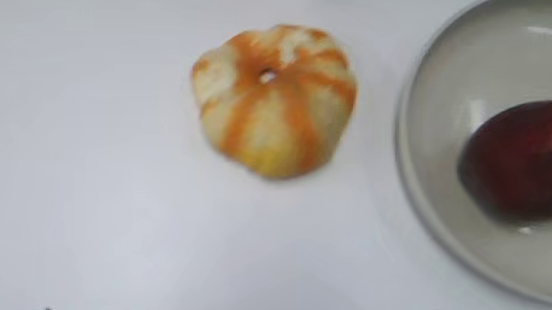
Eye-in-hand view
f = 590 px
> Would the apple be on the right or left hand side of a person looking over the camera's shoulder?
Right.
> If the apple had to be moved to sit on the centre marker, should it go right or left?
Left.
